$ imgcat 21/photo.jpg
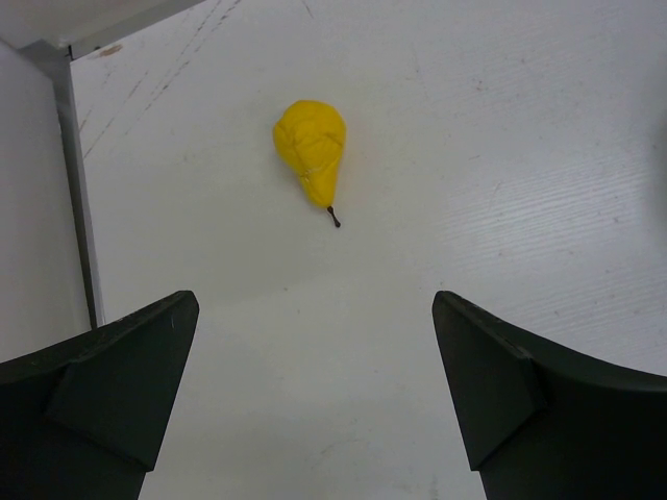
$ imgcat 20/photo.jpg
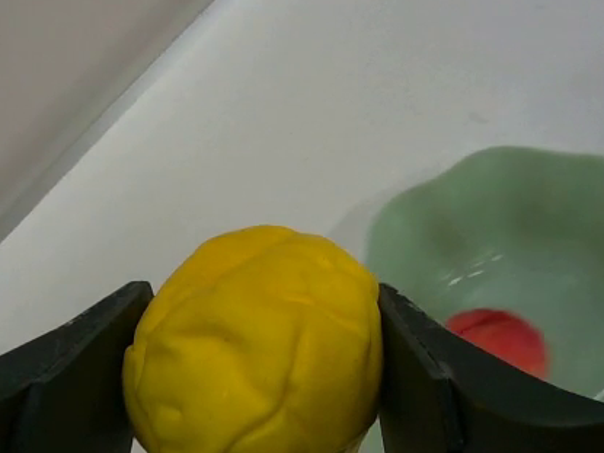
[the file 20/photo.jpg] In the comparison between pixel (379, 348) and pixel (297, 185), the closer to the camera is pixel (379, 348).
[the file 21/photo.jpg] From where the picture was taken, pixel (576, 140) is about 0.343 m away.
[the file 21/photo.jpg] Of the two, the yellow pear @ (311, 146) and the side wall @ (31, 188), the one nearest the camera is the yellow pear.
